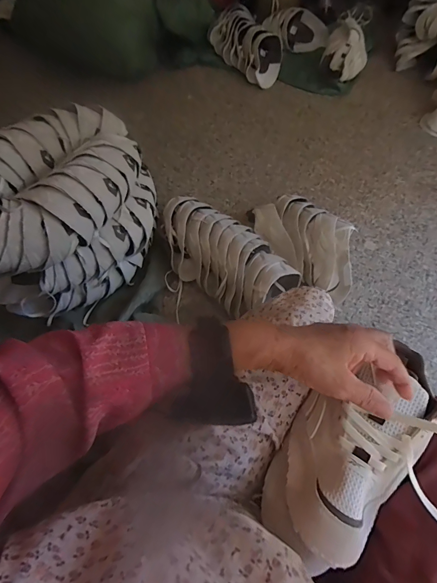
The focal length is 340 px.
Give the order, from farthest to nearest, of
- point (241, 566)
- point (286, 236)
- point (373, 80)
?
point (373, 80)
point (286, 236)
point (241, 566)

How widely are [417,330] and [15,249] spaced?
93.0 cm

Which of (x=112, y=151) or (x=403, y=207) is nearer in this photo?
(x=112, y=151)

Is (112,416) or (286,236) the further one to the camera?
(286,236)

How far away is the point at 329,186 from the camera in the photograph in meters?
1.105

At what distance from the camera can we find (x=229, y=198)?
3.653ft

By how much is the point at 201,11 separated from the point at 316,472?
170.0cm

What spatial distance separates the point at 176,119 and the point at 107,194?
31.97 inches

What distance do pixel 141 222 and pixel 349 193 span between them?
681 millimetres

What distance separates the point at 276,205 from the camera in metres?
0.927

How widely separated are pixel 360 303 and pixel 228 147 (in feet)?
2.373

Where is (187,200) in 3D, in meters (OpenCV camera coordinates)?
(-0.090, -0.270, 0.979)

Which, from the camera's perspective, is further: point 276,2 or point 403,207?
point 276,2

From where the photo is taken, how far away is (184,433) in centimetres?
40.0

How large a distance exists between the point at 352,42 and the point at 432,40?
35.8 centimetres

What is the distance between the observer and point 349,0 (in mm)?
1788

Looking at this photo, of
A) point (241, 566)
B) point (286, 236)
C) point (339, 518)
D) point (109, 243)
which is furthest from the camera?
point (286, 236)

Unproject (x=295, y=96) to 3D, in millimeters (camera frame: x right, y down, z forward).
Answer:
(319, -812, 1341)

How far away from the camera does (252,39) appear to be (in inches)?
52.26

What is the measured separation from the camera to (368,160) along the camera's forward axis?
1151 mm

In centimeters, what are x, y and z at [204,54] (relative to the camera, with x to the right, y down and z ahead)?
(-6.5, -110.9, 149.8)

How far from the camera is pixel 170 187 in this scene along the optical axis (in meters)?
1.155

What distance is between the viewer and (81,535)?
0.893 ft
